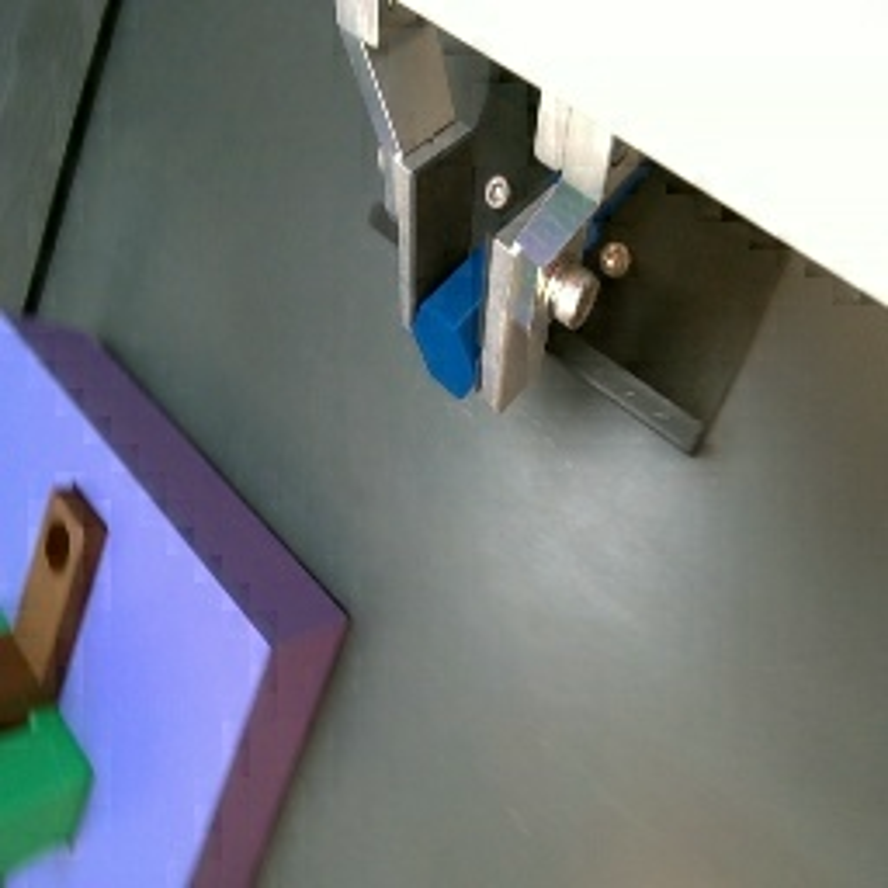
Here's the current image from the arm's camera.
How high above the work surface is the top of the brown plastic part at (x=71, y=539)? About 6.5 cm.
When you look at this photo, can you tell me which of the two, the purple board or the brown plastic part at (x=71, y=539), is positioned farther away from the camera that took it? The brown plastic part.
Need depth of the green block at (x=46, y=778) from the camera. About 23.0 cm.
